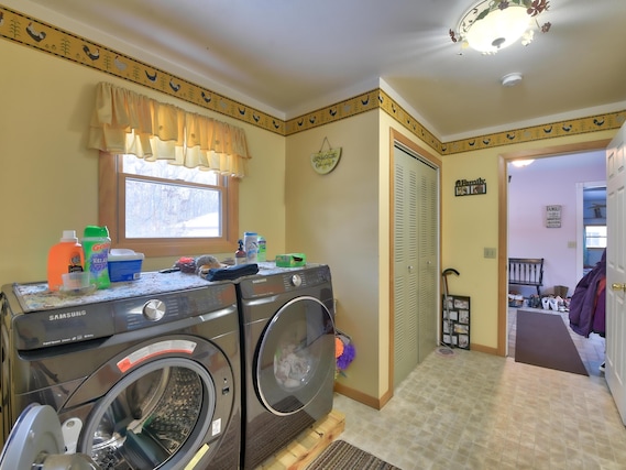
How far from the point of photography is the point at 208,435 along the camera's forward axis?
1.12 metres

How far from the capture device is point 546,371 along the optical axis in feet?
8.14

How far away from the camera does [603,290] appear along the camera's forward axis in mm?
2507

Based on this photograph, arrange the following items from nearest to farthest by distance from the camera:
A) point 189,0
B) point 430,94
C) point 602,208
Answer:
point 189,0 < point 430,94 < point 602,208

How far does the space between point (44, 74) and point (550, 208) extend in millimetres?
6565

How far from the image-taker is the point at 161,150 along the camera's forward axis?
1.85 metres

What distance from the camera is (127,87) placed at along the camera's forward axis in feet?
5.77

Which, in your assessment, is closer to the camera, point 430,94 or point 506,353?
point 430,94

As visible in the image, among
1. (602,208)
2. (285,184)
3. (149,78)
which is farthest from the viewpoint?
(602,208)

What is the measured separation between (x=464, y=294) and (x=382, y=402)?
165cm

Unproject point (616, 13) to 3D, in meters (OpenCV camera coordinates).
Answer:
(1.52, -1.11, 1.35)

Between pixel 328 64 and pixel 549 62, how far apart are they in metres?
1.43

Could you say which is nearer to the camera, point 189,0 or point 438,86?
point 189,0

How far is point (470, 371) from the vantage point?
2.52m

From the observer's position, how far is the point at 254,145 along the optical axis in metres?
2.44

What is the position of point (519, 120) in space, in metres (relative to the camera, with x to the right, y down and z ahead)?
(2.03, -1.12, 2.69)

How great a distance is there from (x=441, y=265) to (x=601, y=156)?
3.35 metres

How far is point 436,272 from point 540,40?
2152mm

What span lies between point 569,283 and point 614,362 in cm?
357

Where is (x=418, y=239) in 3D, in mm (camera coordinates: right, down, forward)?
(1015, 41, 2681)

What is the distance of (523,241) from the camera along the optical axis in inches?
205

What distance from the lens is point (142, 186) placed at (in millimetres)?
1873

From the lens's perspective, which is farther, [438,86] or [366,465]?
[438,86]
